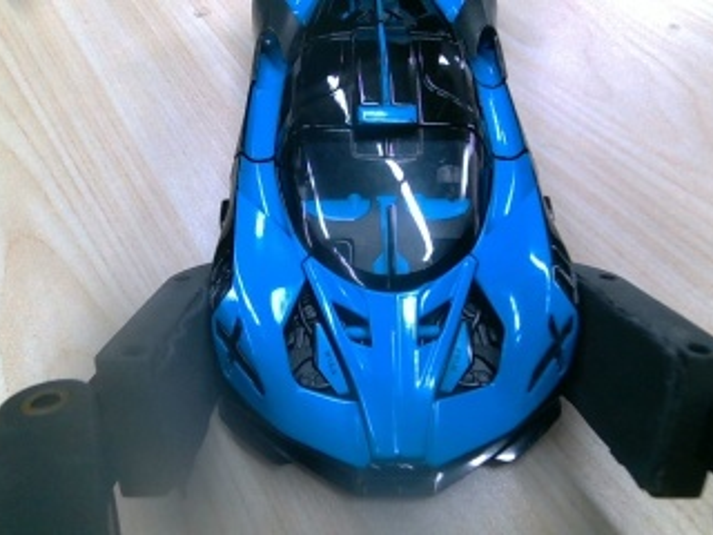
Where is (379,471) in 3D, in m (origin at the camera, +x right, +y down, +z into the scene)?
(0.004, 0.033, 0.079)

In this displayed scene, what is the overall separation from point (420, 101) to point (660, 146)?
3.39 inches

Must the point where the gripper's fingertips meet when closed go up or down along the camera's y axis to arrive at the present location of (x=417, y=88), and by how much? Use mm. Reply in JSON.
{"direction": "up", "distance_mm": 41}

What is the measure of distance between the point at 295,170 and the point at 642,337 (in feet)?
0.214

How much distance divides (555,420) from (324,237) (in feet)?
0.189

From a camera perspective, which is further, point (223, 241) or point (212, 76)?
point (212, 76)

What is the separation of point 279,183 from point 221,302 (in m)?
0.030

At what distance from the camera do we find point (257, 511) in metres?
0.090

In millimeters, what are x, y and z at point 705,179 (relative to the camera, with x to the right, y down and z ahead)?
(94, -24, 132)

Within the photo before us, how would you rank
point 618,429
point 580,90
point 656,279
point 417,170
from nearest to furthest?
point 618,429, point 417,170, point 656,279, point 580,90

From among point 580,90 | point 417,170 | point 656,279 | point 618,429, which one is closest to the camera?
point 618,429

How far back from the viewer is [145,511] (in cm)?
8.9

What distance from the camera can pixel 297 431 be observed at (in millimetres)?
81

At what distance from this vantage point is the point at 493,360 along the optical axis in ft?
0.274

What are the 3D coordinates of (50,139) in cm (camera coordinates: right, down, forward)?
(-9.0, -3.8, 13.8)

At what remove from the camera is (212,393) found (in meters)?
0.082

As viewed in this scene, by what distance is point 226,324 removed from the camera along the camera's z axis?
76 mm

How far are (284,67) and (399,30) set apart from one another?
27 millimetres

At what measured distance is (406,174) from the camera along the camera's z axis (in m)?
0.093

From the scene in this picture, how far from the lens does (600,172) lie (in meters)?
0.133

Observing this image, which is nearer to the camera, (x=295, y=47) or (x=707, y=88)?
(x=295, y=47)

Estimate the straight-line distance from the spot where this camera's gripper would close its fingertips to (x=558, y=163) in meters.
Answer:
0.064

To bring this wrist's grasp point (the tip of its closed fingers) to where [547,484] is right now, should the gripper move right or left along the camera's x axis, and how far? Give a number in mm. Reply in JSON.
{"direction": "right", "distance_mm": 30}

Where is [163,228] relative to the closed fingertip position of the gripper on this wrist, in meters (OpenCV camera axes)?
(-0.055, -0.016, 0.010)

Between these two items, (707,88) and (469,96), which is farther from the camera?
(707,88)

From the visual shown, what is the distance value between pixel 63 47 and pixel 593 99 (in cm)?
17.3

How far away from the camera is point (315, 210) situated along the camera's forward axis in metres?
0.092
